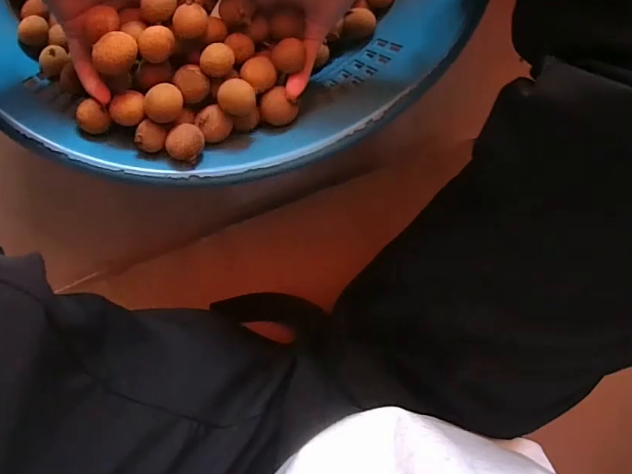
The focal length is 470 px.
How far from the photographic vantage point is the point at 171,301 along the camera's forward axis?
0.419m

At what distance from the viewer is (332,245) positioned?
41.9 centimetres

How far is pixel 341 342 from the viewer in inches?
14.70

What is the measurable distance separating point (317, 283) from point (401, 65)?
21.3cm

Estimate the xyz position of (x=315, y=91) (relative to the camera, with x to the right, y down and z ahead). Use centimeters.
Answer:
(0.0, -10.1, 31.7)

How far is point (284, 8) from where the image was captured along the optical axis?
0.268 meters

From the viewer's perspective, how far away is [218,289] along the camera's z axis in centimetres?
41.9

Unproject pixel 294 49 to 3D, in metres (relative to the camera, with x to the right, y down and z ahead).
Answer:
(-0.013, -0.111, 0.264)

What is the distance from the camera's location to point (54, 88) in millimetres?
267

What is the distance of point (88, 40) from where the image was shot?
0.225 metres

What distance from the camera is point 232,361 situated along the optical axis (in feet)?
0.935

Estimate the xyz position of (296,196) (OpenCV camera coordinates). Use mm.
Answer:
(-17, -36, 411)

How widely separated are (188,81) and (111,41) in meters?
0.051

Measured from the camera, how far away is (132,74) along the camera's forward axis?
251 mm
